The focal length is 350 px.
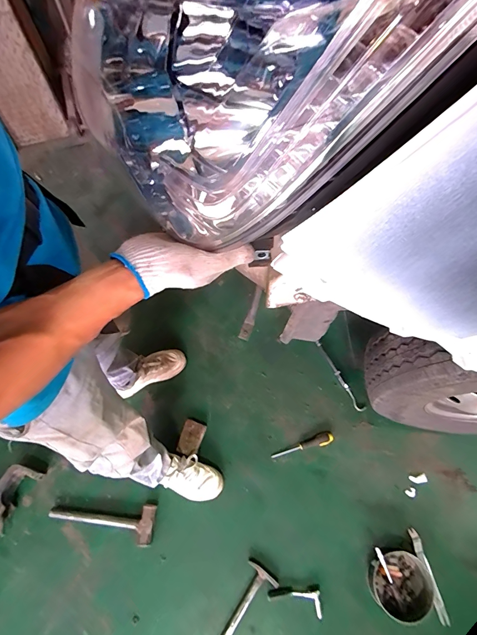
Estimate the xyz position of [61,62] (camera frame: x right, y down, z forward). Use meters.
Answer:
(-0.947, -1.370, 1.955)

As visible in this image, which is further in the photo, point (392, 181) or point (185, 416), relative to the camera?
point (185, 416)

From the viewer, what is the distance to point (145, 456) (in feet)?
2.830

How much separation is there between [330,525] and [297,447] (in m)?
0.234

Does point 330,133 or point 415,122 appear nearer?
point 415,122

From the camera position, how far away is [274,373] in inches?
49.29

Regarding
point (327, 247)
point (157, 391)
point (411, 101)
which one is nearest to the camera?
point (411, 101)

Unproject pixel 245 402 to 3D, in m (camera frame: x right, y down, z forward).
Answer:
(0.026, 0.300, 1.209)

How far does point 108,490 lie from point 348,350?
94.6 centimetres

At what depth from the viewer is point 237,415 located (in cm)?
118.6

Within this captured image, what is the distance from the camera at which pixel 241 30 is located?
0.337m

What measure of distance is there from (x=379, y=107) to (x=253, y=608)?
3.832 ft

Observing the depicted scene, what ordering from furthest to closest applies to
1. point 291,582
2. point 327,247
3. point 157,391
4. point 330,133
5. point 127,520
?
1. point 157,391
2. point 127,520
3. point 291,582
4. point 327,247
5. point 330,133

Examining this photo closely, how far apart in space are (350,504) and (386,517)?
0.109 meters

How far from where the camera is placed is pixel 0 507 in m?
1.039

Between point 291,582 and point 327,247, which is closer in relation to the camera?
point 327,247

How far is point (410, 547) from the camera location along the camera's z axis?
95.5cm

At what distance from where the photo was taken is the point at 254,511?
103.8cm

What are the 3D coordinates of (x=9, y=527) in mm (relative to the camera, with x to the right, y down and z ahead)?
(-693, 637, 1056)

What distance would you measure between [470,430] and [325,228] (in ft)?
3.357

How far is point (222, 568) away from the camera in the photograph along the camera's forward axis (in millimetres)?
971

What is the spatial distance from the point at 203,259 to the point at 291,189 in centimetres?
11.5

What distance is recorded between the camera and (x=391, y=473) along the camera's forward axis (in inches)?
41.71
